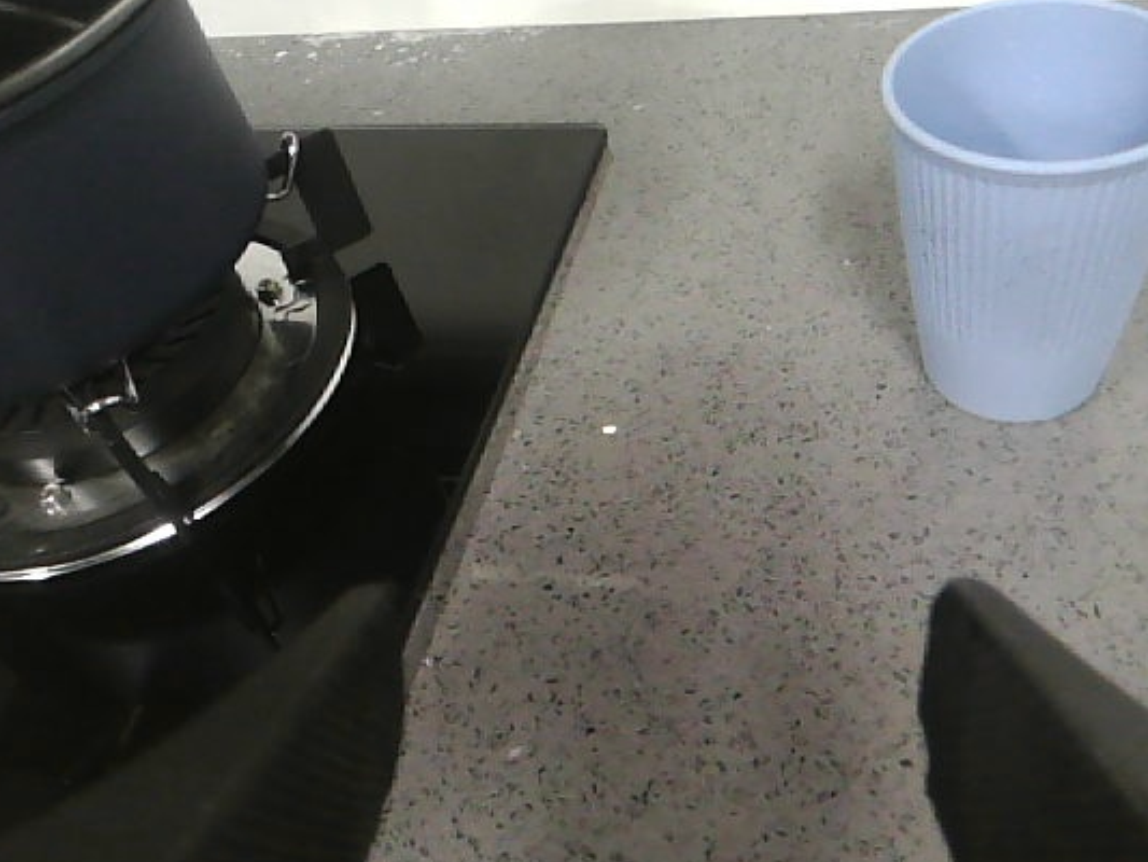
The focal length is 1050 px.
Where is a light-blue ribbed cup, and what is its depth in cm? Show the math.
Position in the image: (1047, 115)
Opposite edges: (930, 376), (1086, 0)
Size in the image = sqrt((1086 - 930)^2 + (376 - 0)^2) = 407 px
Physical size: about 11.6 cm
Depth = focal length * physical size / size in the image = 1050 * 11.6 / 407 = 29.9 cm
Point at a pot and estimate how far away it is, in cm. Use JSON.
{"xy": [119, 158], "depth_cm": 28.4}
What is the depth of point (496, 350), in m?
0.379
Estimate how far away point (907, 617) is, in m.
0.290
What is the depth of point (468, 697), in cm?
29.2
